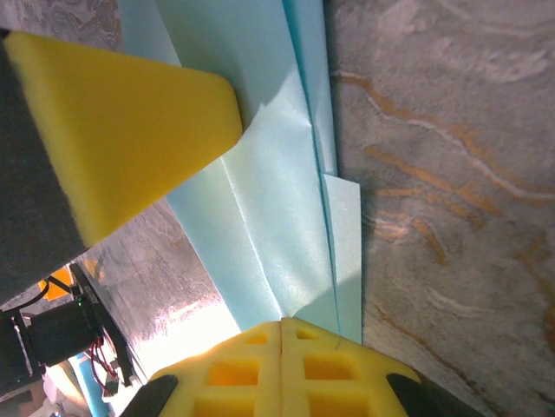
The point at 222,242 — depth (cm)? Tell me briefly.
10.9 cm, roughly.
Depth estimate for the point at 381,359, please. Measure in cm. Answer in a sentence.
That's 6.9 cm.
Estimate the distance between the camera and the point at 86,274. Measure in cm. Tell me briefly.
Looks like 43.3 cm.
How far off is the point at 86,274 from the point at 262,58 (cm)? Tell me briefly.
45.4 cm
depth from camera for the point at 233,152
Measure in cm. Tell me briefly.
Roughly 8.6 cm from the viewpoint.
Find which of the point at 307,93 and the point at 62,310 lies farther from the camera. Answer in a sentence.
The point at 62,310 is deeper.
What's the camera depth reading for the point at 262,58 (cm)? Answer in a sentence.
It's roughly 6.8 cm from the lens.
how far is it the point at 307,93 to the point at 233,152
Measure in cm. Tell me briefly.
Looks like 2.9 cm.
